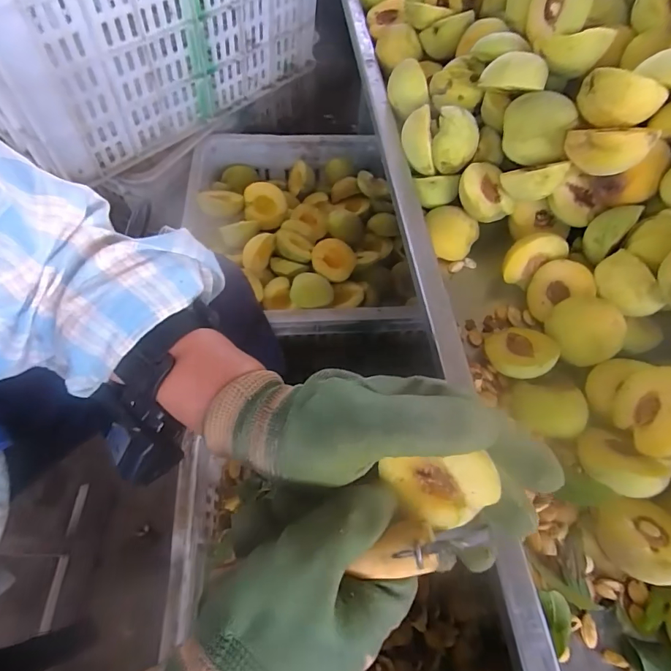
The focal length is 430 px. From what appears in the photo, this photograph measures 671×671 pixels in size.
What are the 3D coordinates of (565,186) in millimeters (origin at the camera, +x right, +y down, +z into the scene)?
(212, -137, 393)

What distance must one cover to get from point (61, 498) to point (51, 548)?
95 mm

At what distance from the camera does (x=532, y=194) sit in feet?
1.21

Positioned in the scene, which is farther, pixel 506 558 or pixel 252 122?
pixel 252 122

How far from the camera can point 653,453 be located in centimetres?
28.7

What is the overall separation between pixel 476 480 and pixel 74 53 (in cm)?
61.3

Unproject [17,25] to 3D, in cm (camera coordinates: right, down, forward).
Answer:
(-32.6, -31.8, 43.8)

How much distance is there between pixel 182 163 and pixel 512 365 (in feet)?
1.94

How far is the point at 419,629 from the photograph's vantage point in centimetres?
46.8

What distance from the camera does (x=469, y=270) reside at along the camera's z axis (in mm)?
419

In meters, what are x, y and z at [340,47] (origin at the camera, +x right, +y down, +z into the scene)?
(0.016, -0.823, 1.218)

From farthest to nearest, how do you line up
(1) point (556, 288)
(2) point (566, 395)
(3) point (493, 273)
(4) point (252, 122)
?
(4) point (252, 122) → (3) point (493, 273) → (1) point (556, 288) → (2) point (566, 395)

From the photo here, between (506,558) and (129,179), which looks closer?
(506,558)

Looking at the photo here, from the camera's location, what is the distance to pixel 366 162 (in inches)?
28.00

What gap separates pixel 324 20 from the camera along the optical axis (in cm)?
124.3

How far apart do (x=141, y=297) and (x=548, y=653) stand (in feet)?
0.98

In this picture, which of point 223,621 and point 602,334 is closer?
point 223,621

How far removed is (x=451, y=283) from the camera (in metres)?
0.41

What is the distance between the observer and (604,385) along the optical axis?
0.34 meters

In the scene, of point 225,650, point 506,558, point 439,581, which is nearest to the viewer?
point 225,650

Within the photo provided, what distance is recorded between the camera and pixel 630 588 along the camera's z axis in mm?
287

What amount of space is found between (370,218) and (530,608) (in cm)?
54.0

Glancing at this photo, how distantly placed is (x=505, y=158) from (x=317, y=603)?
15.80 inches
